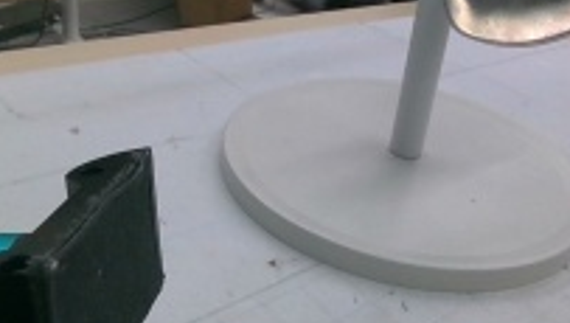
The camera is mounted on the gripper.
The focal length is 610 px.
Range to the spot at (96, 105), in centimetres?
39 cm
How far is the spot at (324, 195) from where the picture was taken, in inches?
12 in
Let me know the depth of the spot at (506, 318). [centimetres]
25 cm
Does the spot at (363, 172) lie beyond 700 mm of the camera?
No
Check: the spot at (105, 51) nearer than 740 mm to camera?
Yes
